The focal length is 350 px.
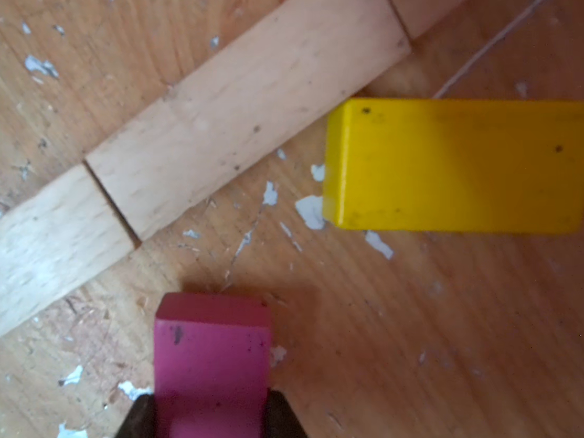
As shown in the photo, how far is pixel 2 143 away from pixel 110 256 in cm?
4.4

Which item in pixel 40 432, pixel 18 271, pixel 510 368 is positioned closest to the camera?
pixel 18 271

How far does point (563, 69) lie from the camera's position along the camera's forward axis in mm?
113

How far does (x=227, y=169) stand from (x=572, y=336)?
11.6 centimetres

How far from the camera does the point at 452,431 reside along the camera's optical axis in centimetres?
12.9

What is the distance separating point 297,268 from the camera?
108mm

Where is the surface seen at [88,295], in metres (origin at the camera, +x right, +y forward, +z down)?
(-0.061, 0.096, 0.022)

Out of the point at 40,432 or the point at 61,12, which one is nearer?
the point at 61,12

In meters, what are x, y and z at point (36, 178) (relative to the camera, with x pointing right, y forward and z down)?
(-0.072, 0.086, -0.011)

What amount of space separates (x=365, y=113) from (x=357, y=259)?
0.041m

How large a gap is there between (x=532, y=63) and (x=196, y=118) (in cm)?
9.1

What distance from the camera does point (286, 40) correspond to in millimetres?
82

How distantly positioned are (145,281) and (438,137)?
8.6 centimetres

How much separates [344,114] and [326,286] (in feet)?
0.155

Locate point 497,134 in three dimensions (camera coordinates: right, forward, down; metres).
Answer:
(0.047, 0.097, -0.019)

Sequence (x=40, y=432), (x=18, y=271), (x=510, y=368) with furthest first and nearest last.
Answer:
1. (x=510, y=368)
2. (x=40, y=432)
3. (x=18, y=271)

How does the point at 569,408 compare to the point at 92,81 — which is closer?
the point at 92,81

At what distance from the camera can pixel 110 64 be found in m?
0.085

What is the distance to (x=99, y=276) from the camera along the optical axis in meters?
0.096

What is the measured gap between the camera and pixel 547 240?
12.2 cm

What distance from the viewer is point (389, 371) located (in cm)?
12.0

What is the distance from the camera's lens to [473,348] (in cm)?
12.4

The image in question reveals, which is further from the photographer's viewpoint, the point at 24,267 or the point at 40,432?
the point at 40,432
